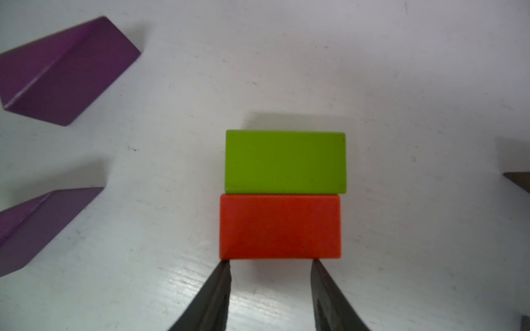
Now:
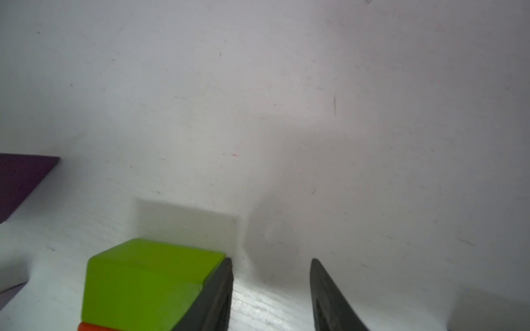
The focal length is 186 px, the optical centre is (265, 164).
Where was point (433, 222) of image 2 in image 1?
[486, 97]
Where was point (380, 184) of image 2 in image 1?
[446, 70]
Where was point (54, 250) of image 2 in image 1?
[137, 153]
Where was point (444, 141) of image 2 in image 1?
[487, 35]
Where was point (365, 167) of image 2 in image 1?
[434, 57]
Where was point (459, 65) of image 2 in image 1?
out of view
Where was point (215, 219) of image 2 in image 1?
[313, 107]
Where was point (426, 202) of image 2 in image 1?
[479, 82]
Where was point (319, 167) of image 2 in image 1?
[399, 58]
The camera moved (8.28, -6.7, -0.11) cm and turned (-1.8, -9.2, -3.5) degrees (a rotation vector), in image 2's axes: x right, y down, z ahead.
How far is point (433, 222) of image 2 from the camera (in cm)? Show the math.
In image 1: (486, 97)
Lens distortion: small
Without the rotation = (486, 97) rotated by (1.8, 9.2, 3.5) degrees = (585, 90)
Shift in x = 585 − 433 = 152 px
Pixels from centre = 585 − 265 = 320 px
Depth = (focal length × move right − pixels from centre × move ahead) / shift = (186 × 8.28 − 320 × (-0.11)) / 152 = (1540.08 − (-35.2)) / 152 = 1575.28 / 152 = 10.4 cm
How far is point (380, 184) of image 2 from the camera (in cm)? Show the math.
In image 1: (446, 70)
Lens distortion: small, but non-square pixels can throw off triangulation
Depth ≈ 10.6 cm
